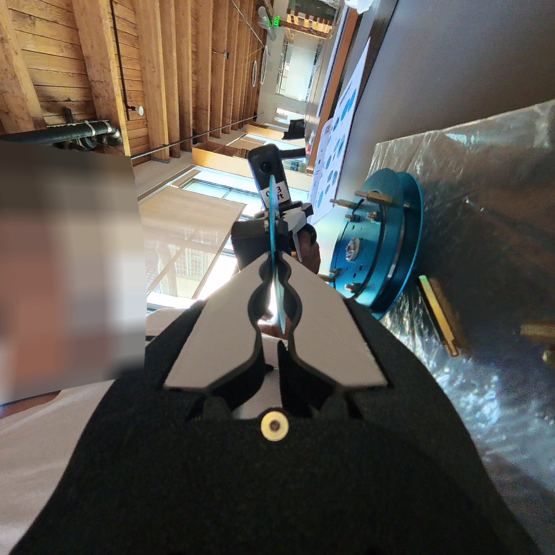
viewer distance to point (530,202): 86 mm.
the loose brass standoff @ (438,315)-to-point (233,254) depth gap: 3093 mm.
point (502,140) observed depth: 103 mm.
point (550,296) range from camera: 74 mm.
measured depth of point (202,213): 3387 mm.
